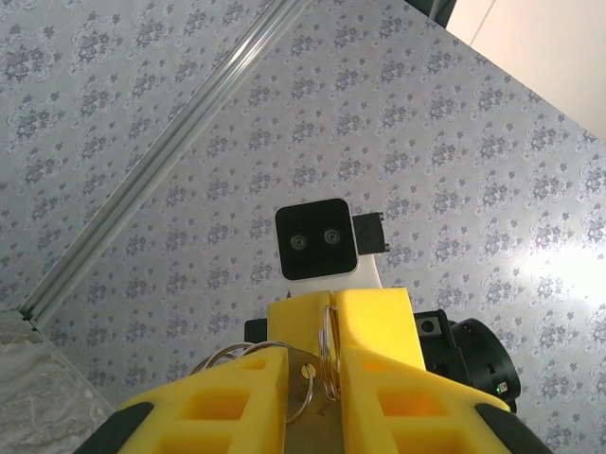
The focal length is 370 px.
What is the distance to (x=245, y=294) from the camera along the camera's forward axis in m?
0.72

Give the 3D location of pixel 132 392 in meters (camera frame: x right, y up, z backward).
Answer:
(-0.351, -0.330, -0.737)

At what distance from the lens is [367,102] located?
704mm

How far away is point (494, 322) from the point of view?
65.7cm

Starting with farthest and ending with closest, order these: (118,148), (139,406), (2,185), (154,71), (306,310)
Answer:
(118,148) → (154,71) → (2,185) → (306,310) → (139,406)

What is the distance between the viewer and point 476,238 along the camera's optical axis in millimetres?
667

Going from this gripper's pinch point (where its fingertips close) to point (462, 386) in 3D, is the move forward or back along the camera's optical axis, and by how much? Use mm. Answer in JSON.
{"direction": "back", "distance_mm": 23}

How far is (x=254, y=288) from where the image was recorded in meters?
0.72

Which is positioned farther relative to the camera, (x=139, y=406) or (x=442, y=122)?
(x=442, y=122)

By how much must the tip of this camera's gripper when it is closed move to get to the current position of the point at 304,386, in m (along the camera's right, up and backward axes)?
(-0.002, -0.010, -0.011)

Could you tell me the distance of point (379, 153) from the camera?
0.70 meters

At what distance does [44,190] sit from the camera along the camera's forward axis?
580mm

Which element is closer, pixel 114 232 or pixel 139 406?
pixel 139 406

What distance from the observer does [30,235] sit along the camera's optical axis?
0.62 metres

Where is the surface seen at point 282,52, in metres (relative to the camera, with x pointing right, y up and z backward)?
(-0.049, 0.346, -0.731)

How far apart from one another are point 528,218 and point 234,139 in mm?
567

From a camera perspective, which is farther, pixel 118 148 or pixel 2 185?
pixel 118 148

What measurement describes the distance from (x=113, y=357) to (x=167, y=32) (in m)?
0.62

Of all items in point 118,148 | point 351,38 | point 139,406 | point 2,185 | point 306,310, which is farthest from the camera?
point 351,38

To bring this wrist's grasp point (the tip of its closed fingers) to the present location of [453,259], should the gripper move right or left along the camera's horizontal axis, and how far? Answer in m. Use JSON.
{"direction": "right", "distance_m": 0.262}

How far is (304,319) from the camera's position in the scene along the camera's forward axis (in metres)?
0.11

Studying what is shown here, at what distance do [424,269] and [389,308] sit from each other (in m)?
0.59

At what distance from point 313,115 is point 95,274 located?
1.804 ft

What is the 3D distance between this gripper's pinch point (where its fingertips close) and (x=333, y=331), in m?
0.01

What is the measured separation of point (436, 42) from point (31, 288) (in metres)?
0.92

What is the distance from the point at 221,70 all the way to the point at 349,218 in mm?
622

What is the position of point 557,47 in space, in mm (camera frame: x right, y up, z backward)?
(1408, 1015, -2071)
